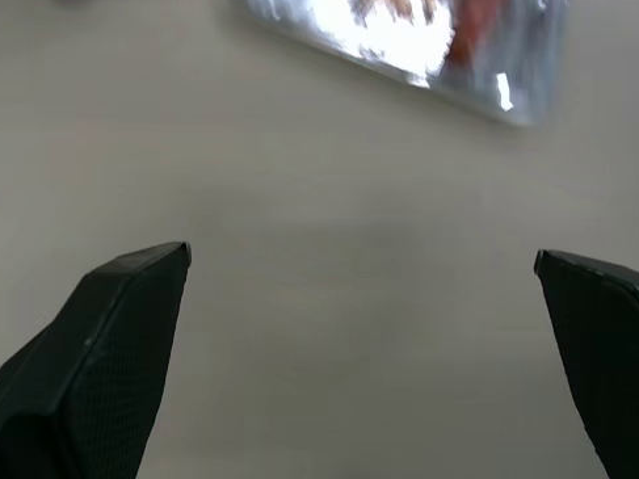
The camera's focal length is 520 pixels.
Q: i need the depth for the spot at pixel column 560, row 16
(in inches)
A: 10.2 inches
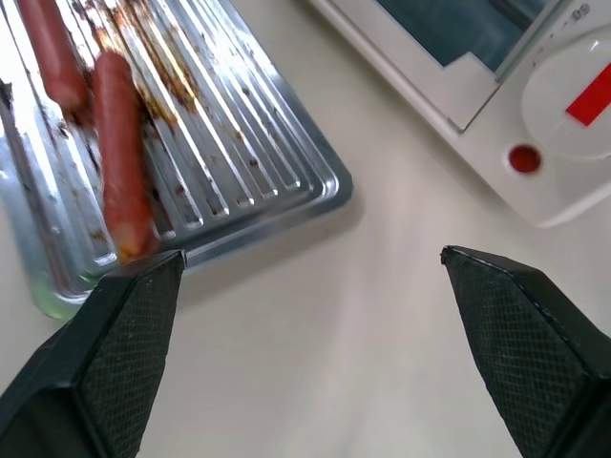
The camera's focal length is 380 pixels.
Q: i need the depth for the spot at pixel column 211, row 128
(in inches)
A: 7.6 inches
